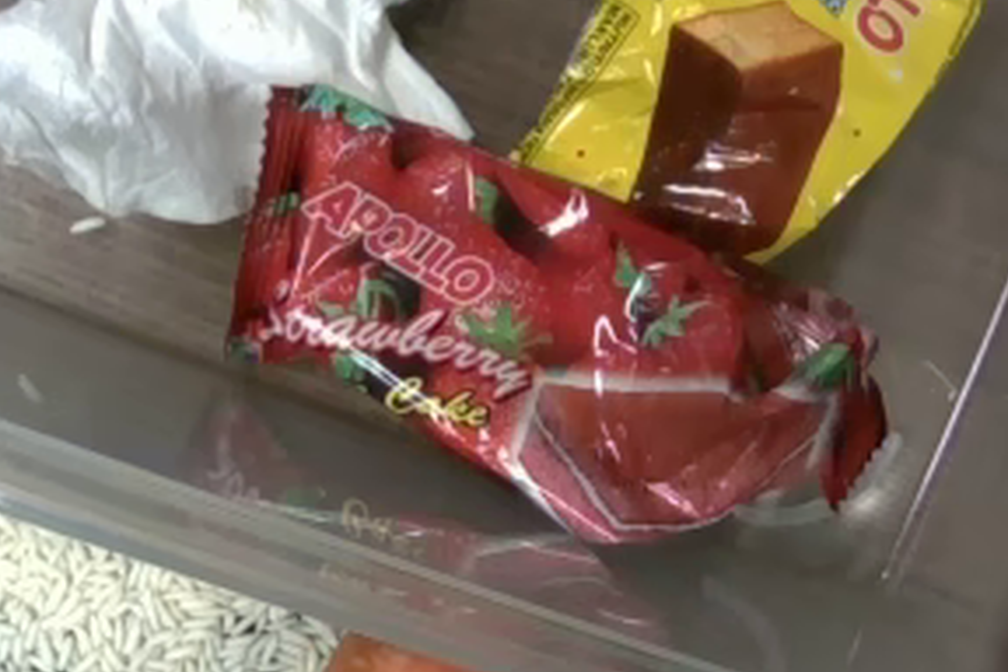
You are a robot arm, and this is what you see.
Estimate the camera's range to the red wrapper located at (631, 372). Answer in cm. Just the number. 18.6
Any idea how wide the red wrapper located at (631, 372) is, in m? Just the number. 0.049
